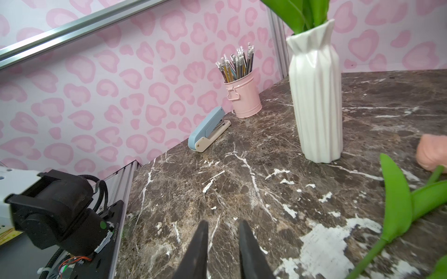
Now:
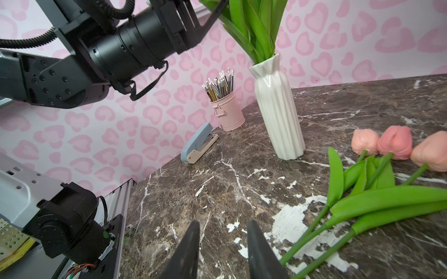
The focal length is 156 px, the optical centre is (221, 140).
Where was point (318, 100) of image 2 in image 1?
[356, 89]
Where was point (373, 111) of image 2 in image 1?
[440, 110]
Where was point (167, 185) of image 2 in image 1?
[172, 173]
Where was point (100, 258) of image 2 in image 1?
[96, 250]
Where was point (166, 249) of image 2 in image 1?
[167, 253]
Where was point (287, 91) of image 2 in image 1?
[336, 74]
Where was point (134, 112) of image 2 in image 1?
[140, 89]
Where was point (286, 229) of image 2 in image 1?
[320, 259]
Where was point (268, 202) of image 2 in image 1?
[294, 216]
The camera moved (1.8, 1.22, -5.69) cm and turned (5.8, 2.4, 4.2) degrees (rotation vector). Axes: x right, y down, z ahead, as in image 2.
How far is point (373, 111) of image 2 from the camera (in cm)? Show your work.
In image 1: (440, 110)
Lens distortion: small
With the camera's turn undone = (440, 110) rotated by (-5.8, -2.4, -4.2) degrees = (416, 113)
Shift in x = 416 - 373 = 43 px
Pixels from centre = 416 - 221 = 195 px
Depth = (focal length * move right - pixels from centre * move ahead) / shift = (156 * 1.8 - 195 * (-5.69)) / 43 = (280.8 - (-1109.55)) / 43 = 1390.35 / 43 = 32.3 cm
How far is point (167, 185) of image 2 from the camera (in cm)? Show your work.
In image 1: (172, 173)
Lens distortion: small
With the camera's turn undone = (172, 173) rotated by (-5.8, -2.4, -4.2) degrees = (166, 194)
Shift in y = 194 - 185 = 9 px, too small to triangulate
Depth: about 45.6 cm
